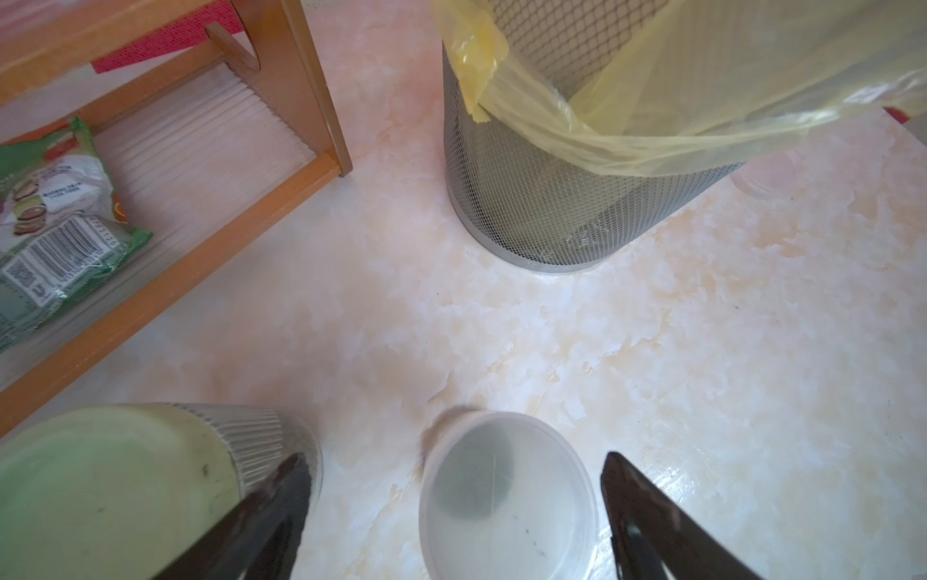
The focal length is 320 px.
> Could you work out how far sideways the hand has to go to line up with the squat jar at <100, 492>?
11.1 cm left
